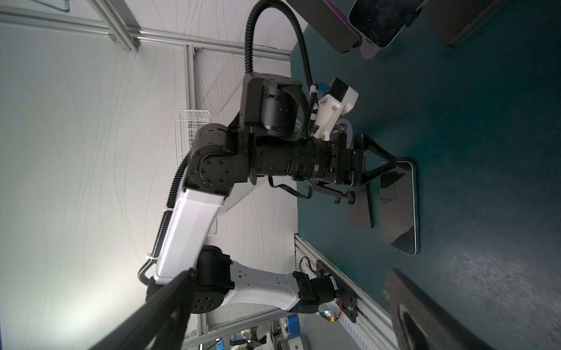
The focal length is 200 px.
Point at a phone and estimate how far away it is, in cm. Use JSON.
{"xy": [398, 181], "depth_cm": 34.0}
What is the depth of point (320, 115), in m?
0.291
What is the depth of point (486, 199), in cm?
23.4
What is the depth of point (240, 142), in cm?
24.2
